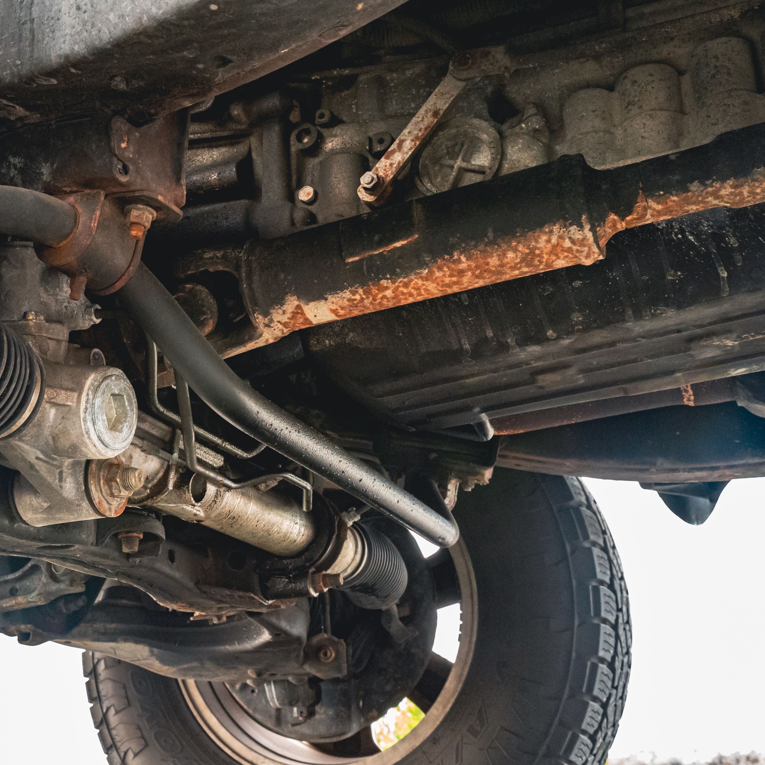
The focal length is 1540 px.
Q1. Tell me if the metal bracket at 430,118 would slide into a 4.8 centimeters opening without touching the sides.
Options: No | Yes
A1. Yes

Q2. The metal bracket at 430,118 — depth?
Options: 83 centimeters | 152 centimeters
A2. 152 centimeters

Q3. how big is the metal bracket at 430,118 lengthwise
Options: 20 centimeters | 38 centimeters
A3. 20 centimeters

